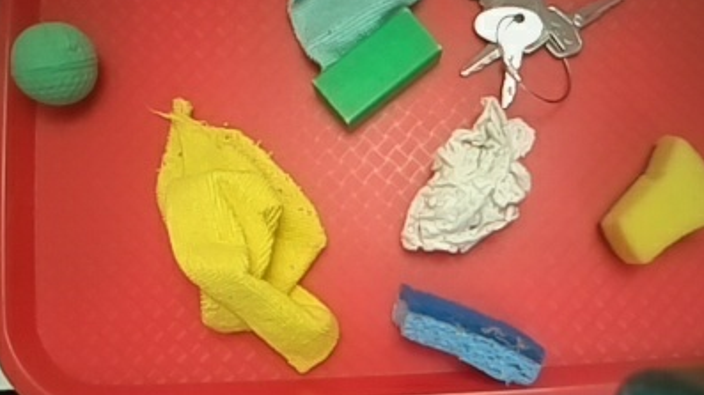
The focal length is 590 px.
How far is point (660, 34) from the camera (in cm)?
31.4
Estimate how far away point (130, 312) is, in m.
0.30
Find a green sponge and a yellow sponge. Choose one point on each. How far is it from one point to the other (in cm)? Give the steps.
Green sponge: pixel (389, 57), depth ≈ 29.7 cm
Yellow sponge: pixel (669, 202), depth ≈ 28.1 cm
Gap in the image plane ≈ 15.6 cm
Depth gap = 29.7 - 28.1 = 1.6 cm
Total distance = √(gap in the image plane² + depth gap²) = √(15.6² + 1.6²) = 15.7 cm
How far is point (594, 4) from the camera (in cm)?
31.3
